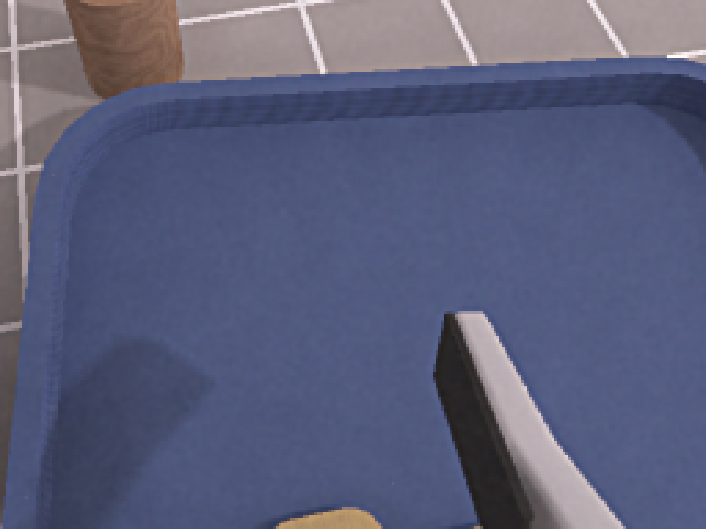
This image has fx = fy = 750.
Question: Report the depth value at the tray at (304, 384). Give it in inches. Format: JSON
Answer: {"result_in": 7.2}

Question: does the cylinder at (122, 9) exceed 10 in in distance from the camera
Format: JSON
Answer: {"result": false}

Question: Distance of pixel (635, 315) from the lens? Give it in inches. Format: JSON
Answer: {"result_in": 7.9}

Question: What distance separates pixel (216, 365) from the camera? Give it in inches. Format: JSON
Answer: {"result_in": 7.2}

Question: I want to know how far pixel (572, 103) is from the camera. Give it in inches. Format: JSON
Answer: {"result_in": 8.9}

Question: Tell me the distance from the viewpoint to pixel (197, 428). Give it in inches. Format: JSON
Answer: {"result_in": 6.9}

